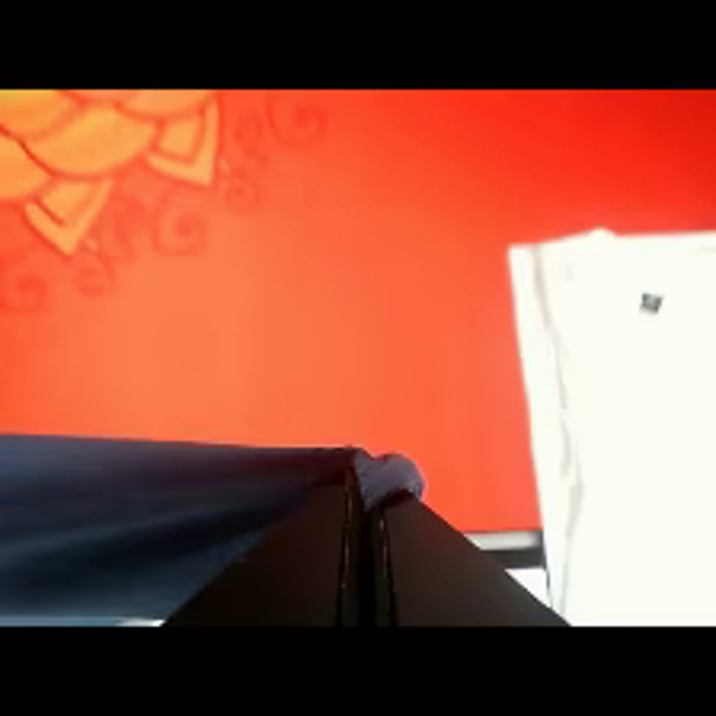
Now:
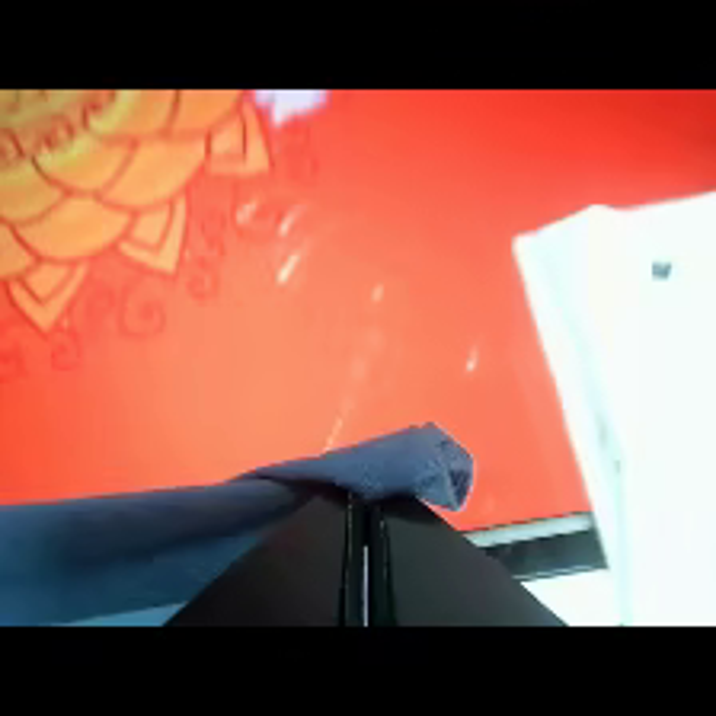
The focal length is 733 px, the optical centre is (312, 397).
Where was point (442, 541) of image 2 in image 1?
on the gripper
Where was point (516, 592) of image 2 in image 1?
on the gripper
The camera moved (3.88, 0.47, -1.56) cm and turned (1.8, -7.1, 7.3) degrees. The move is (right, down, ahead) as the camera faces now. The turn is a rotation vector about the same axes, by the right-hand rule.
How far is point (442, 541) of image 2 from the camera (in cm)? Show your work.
Same point in image 1: it moves with the camera, so can't triangulate
Depth by eye ≈ 13.3 cm
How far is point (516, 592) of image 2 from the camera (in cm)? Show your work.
Same point in image 1: it moves with the camera, so can't triangulate
Depth by eye ≈ 11.1 cm
